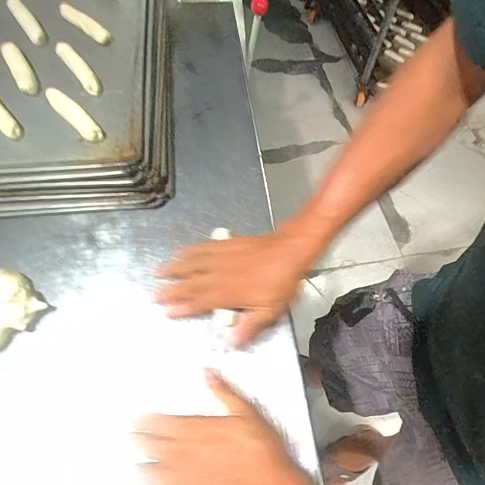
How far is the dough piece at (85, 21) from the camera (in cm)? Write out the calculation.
Endpoints: (59, 4), (110, 41)
True span: about 9.1 cm
Span in the image = sqrt((110 - 59)^2 + (41 - 4)^2) = 63 px
Focal length: about 370 px
Distance = focal length * true span / span in the image = 370 * 9.1 / 63 = 53.4 cm
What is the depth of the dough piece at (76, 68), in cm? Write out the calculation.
Endpoints: (58, 42), (99, 93)
True span: about 8.8 cm
Span in the image = sqrt((99 - 58)^2 + (93 - 42)^2) = 65 px
Distance = focal length * true span / span in the image = 370 * 8.8 / 65 = 50.1 cm
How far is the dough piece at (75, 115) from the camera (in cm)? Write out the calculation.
Endpoints: (47, 88), (101, 141)
True span: about 9.2 cm
Span in the image = sqrt((101 - 47)^2 + (141 - 88)^2) = 76 px
Distance = focal length * true span / span in the image = 370 * 9.2 / 76 = 44.8 cm
